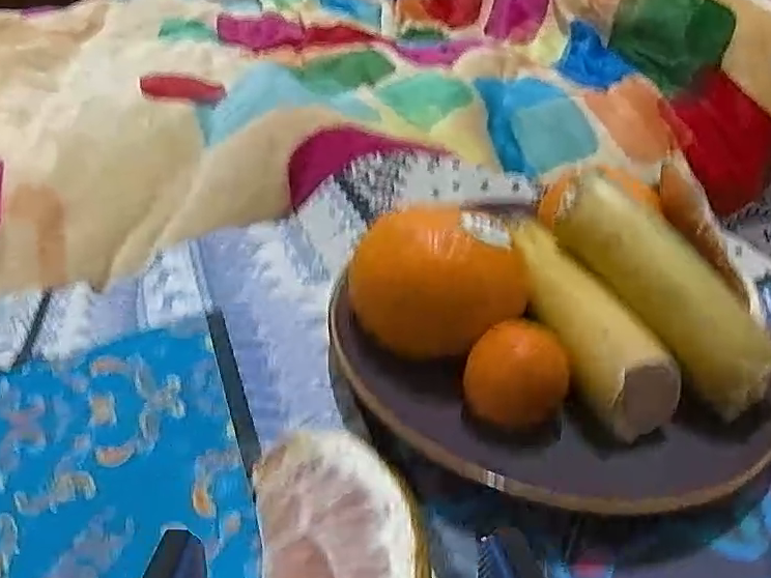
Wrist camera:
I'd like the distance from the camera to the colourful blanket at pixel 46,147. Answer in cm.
44.1 centimetres
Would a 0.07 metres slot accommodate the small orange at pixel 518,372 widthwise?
yes
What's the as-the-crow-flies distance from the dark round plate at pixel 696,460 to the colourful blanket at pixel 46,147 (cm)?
48.4 centimetres
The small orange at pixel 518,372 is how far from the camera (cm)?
20.1 centimetres
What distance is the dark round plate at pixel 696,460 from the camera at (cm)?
20.2 centimetres
